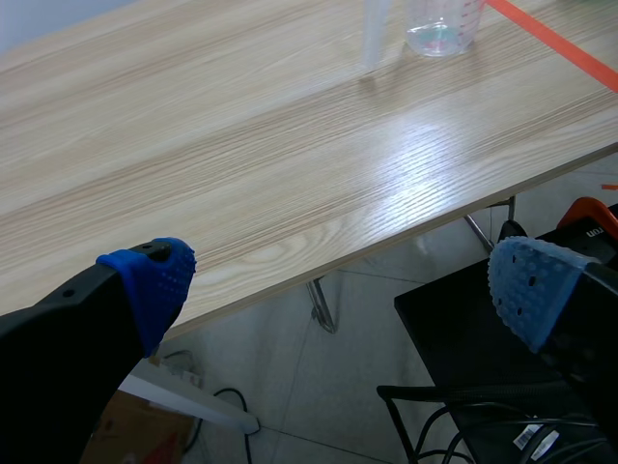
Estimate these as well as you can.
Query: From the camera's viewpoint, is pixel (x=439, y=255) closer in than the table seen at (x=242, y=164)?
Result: no
